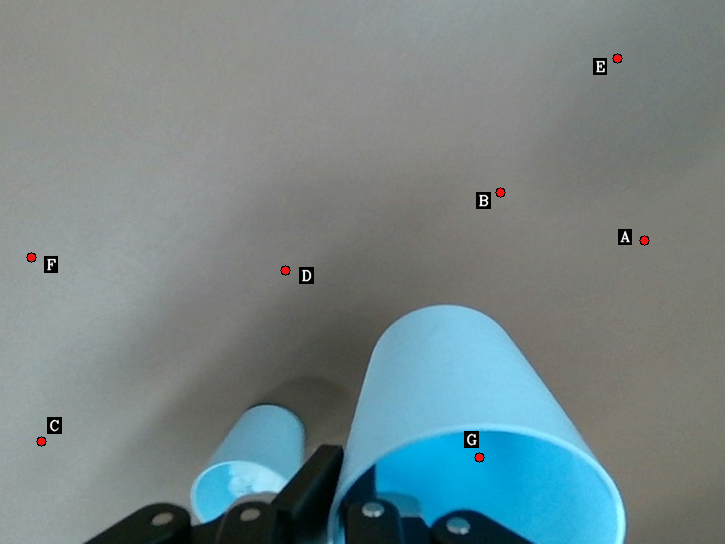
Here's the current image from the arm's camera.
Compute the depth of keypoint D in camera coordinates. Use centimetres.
Approximately 37.9 cm.

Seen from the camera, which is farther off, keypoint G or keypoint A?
Keypoint A.

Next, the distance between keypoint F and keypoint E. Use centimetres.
Approximately 43.0 cm.

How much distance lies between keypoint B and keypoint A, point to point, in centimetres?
Approximately 10.8 cm.

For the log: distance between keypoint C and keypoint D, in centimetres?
Approximately 28.4 cm.

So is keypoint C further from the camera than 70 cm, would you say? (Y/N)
N.

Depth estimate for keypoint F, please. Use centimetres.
Approximately 38.8 cm.

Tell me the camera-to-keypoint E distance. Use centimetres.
Approximately 31.0 cm.

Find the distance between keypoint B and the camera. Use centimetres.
Approximately 34.6 cm.

